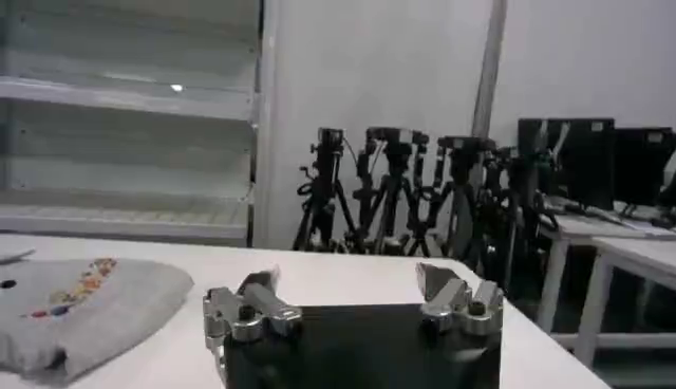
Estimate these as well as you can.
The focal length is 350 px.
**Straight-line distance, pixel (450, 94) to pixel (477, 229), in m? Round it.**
~0.8 m

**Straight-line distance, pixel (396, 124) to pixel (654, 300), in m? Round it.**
~1.7 m

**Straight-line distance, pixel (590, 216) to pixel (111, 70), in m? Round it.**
~2.1 m

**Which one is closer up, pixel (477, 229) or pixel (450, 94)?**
pixel (477, 229)

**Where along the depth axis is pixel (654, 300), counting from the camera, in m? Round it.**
~1.9 m

